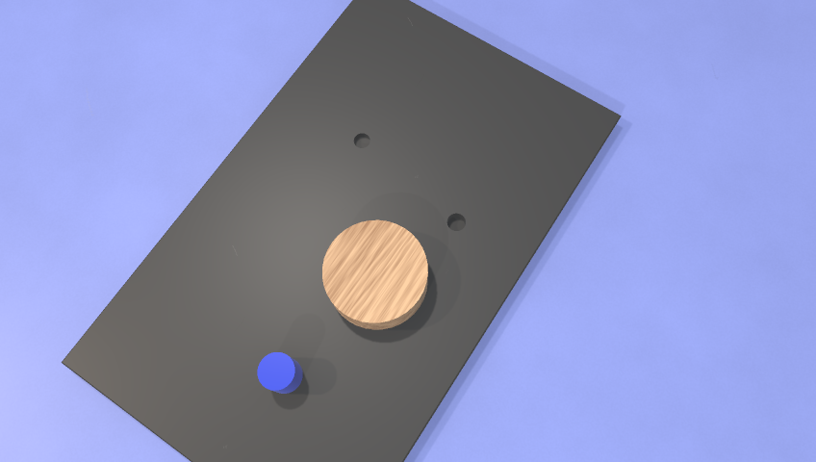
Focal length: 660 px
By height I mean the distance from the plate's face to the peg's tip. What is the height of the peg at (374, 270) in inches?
About 0.6 inches.
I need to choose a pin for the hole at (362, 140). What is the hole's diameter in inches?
About 0.3 inches.
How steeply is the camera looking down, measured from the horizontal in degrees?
About 72 degrees.
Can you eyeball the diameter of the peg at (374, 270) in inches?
About 1.5 inches.
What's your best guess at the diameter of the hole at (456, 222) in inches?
About 0.3 inches.
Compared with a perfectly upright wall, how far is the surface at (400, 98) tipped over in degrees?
About 90 degrees.
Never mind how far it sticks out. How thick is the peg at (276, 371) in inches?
About 0.5 inches.
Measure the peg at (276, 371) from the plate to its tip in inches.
About 0.6 inches.
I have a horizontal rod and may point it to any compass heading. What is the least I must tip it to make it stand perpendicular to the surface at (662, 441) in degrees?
About 90 degrees.
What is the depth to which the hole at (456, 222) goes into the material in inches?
About 0.2 inches.
